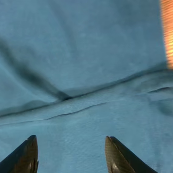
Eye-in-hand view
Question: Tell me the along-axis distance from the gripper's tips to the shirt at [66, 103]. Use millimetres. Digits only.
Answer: 98

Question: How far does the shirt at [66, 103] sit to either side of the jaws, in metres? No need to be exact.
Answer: 0.01 to the left

